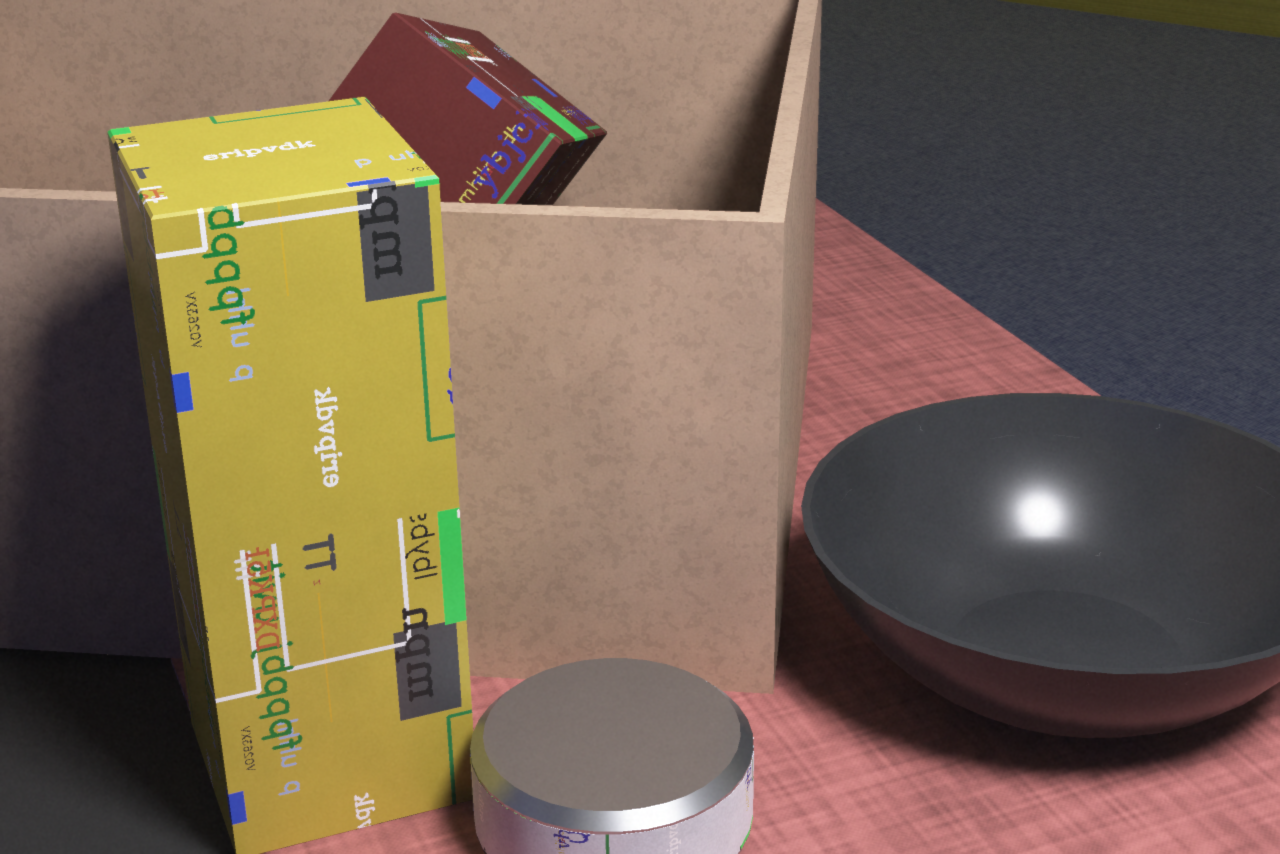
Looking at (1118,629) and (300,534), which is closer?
(300,534)

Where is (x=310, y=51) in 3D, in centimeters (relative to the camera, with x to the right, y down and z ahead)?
(-14.9, -17.0, 88.6)

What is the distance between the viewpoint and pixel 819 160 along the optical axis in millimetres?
3059

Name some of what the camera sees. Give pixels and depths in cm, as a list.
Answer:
- bowl (1059, 558): 72.1 cm

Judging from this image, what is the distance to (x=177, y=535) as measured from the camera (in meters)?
0.579

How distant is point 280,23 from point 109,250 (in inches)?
11.57

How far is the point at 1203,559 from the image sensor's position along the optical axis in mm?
701

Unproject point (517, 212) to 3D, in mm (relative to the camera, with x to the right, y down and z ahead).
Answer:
(-37, -65, 595)

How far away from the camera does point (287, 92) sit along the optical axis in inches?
35.29

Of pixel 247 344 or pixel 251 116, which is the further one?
pixel 251 116

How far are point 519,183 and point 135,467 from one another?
0.159 metres

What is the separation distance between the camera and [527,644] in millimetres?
665

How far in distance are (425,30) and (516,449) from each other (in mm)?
149

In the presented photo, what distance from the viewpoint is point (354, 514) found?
1.815ft

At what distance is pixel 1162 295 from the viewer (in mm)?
2575

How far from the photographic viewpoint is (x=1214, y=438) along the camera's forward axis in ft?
2.327

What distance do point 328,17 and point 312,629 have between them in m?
0.399

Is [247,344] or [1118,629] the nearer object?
[247,344]
